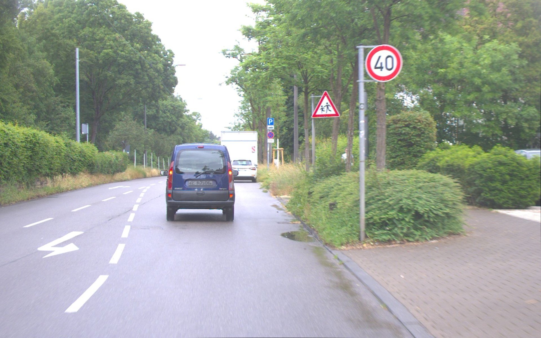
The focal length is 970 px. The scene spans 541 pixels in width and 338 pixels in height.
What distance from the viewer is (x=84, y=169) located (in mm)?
49898

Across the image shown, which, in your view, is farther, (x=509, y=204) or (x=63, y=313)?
(x=509, y=204)

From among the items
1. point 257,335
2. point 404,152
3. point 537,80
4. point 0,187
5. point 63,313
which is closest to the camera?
point 257,335

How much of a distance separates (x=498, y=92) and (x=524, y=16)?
15.5 ft

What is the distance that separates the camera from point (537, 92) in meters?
38.9

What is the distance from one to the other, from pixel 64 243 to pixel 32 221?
5.46 meters

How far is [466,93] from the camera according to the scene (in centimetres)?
3852

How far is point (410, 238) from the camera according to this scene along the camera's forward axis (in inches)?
610

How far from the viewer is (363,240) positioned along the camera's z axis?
616 inches

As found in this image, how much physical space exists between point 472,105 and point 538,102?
9.68 ft

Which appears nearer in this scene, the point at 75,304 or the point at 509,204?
the point at 75,304

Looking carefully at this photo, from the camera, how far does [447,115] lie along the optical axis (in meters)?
39.5

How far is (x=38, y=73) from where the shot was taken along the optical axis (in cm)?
6630

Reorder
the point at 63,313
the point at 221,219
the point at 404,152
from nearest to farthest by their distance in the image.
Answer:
the point at 63,313 < the point at 221,219 < the point at 404,152

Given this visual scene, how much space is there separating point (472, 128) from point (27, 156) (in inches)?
697

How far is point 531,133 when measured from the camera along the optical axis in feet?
127

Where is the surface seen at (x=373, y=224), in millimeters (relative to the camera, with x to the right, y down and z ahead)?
(1719, 960, 15848)

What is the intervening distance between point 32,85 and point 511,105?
38.8m

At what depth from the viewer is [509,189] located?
22.0 meters

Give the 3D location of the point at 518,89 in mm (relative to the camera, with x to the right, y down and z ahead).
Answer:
(10091, -3070, 39094)

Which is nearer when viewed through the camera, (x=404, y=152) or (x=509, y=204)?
(x=509, y=204)

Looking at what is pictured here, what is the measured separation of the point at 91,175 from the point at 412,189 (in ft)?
119

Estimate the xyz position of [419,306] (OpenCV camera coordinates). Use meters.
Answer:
(1.47, 1.37, 9.40)
